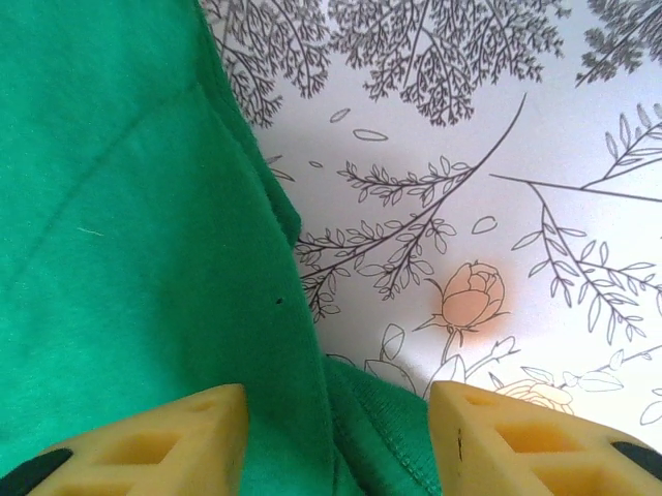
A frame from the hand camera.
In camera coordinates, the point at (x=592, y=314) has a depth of 109 millimeters.
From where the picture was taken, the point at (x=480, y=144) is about 106 millimeters away.
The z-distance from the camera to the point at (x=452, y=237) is 109 millimeters.
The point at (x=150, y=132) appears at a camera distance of 107 millimeters.
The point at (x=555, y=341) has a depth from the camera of 110 millimeters.
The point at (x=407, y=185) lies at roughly 108 millimeters from the camera.
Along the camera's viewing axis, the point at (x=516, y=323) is 110 millimeters out.
